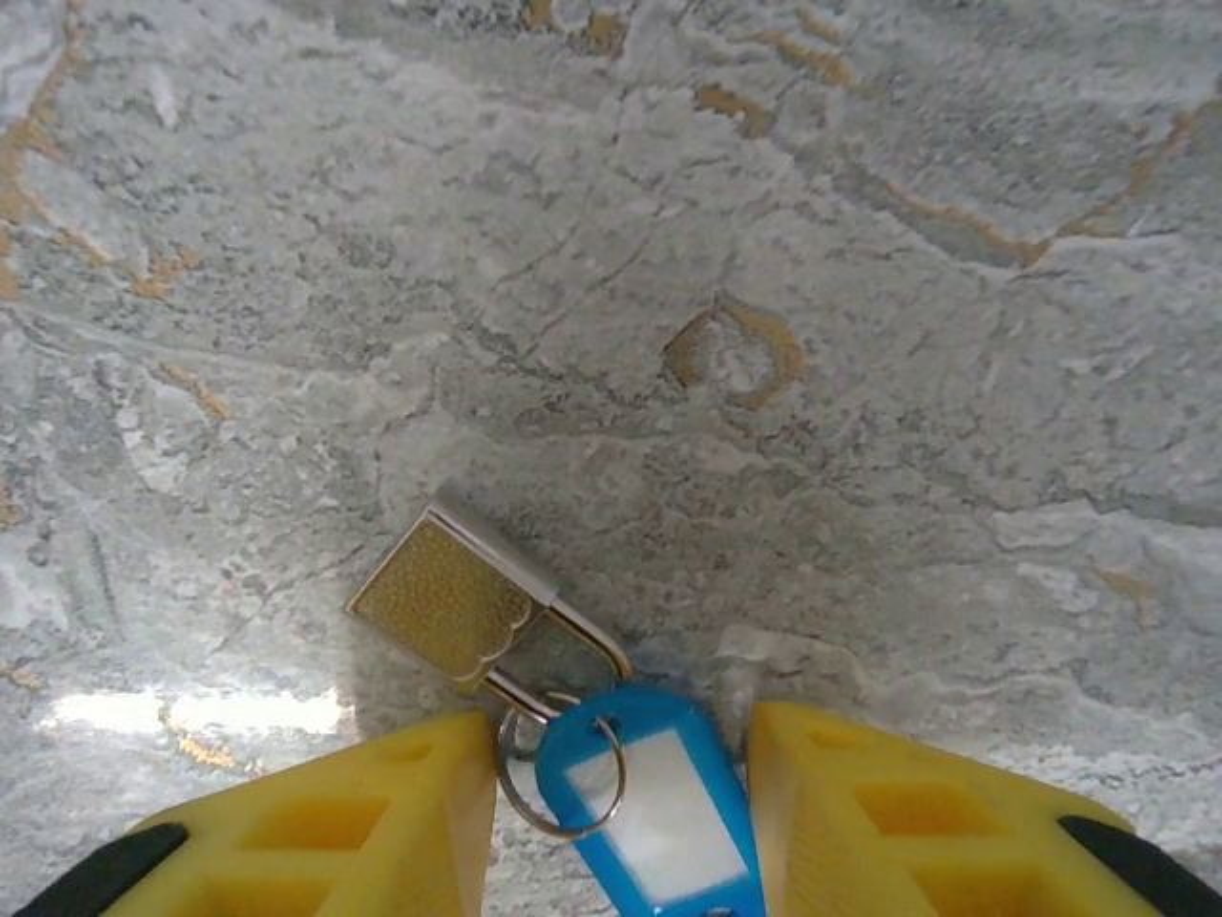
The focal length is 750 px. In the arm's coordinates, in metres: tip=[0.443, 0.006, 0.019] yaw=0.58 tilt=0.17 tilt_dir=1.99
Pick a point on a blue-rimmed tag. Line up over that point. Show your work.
Blue-rimmed tag: pixel (673, 854)
Going straight down, the gripper lands at: (621, 741)
Gap right in the picture ≈ 0.006 m
Gap up in the picture ≈ -0.015 m
Picture right, in the arm's axes = (cos(yaw), sin(yaw)) = (cos(0.58), sin(0.58)) = (0.836, 0.548)
Picture up, in the arm's axes = (-sin(yaw), cos(yaw)) = (-0.548, 0.836)
Move = gap right · picture right + gap up · picture up = 0.006 · (0.836, 0.548) + (-0.015) · (-0.548, 0.836) = (0.013, -0.009) m
Goal = tip + move = (0.443, 0.006) + (0.013, -0.009) = (0.456, -0.003) m
Distance to move = √(0.013² + (-0.009)²) = 0.016 m
Lined up before the move (within 0.02 m)? 0.016 < 0.02, so yes
